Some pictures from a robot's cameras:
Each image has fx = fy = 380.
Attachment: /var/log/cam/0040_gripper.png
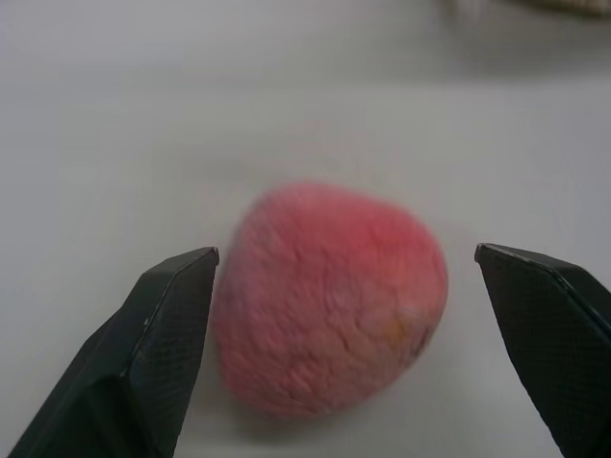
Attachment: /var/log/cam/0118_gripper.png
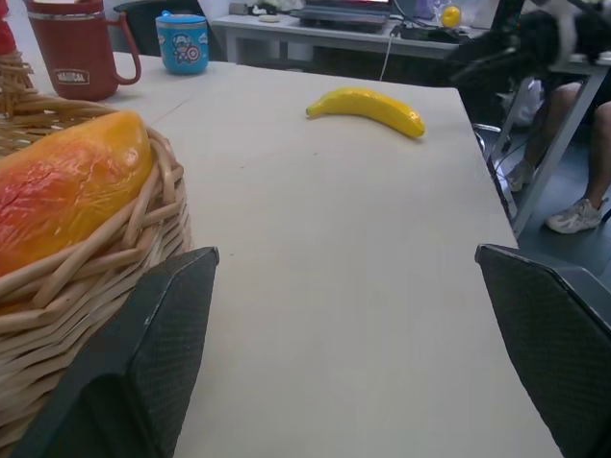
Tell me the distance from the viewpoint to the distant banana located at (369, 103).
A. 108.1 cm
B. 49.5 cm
B
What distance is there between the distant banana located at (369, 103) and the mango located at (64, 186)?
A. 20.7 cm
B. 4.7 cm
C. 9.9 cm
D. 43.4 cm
D
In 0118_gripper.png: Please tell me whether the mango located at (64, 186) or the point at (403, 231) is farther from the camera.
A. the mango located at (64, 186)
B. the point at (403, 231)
B
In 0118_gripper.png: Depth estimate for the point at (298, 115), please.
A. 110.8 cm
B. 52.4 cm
B
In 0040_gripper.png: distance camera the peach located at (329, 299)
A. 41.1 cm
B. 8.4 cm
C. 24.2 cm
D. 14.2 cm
B
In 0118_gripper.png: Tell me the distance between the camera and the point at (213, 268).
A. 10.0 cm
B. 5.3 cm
A
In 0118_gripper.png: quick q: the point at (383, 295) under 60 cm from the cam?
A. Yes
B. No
A
